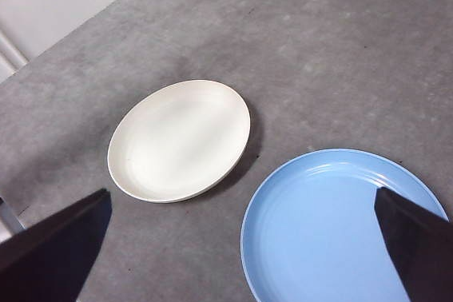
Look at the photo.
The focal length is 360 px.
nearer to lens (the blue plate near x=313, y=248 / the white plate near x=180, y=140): The blue plate
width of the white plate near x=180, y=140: 19.5 cm
